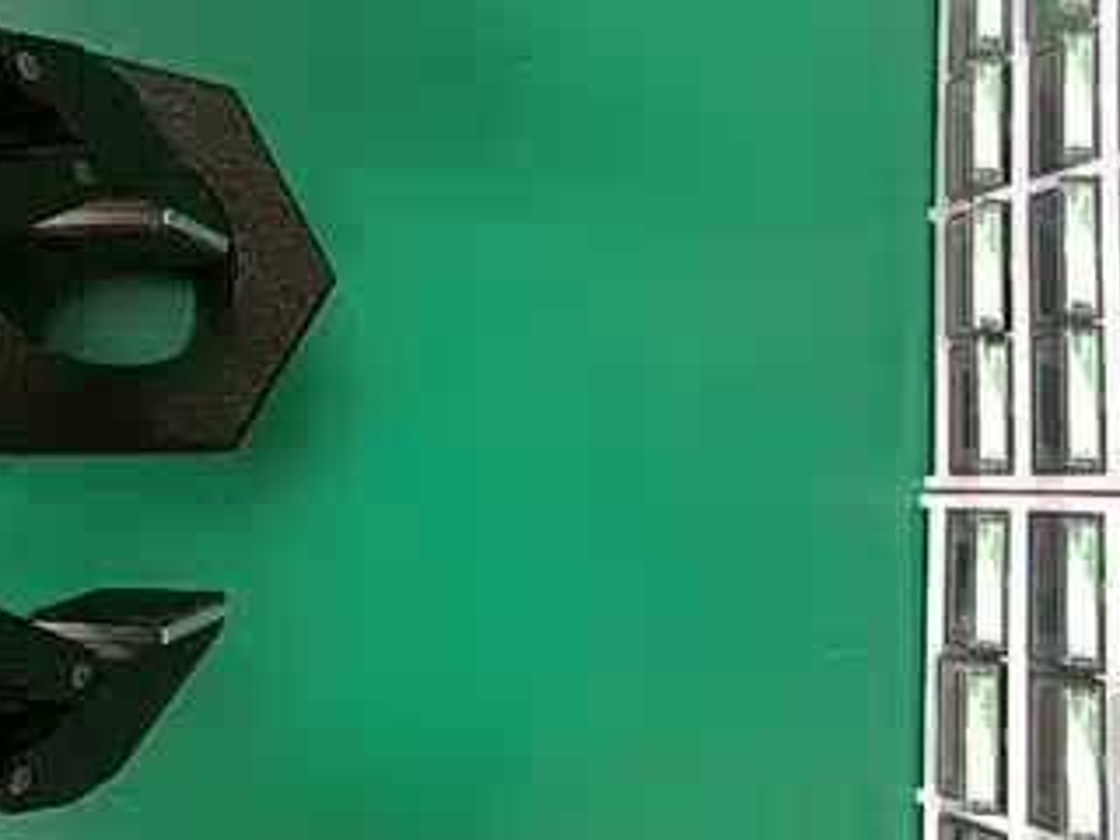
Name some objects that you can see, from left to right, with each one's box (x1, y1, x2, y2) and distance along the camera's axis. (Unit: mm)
black storage bin: [938, 658, 1008, 812], 387 mm
black storage bin: [945, 511, 1012, 651], 398 mm
black storage bin: [945, 203, 1012, 340], 410 mm
black storage bin: [948, 340, 1015, 476], 405 mm
black storage bin: [1029, 514, 1106, 672], 363 mm
black storage bin: [1029, 672, 1106, 840], 353 mm
black storage bin: [1029, 28, 1099, 175], 389 mm
black storage bin: [1032, 326, 1106, 472], 371 mm
black storage bin: [1032, 178, 1102, 329], 380 mm

